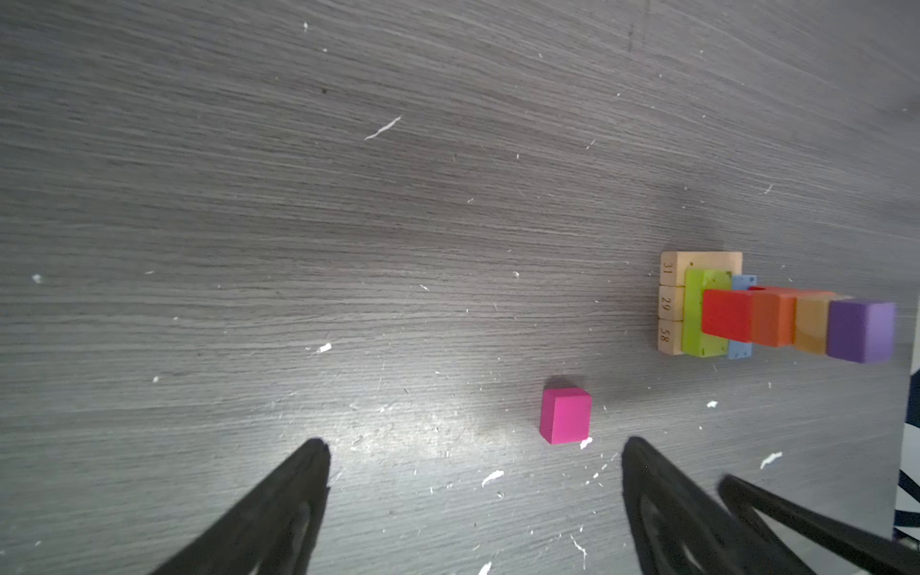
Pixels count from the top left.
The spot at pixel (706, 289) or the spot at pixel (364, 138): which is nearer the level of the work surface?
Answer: The spot at pixel (364, 138)
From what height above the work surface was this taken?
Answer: 18.6 cm
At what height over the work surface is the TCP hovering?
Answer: 10.0 cm
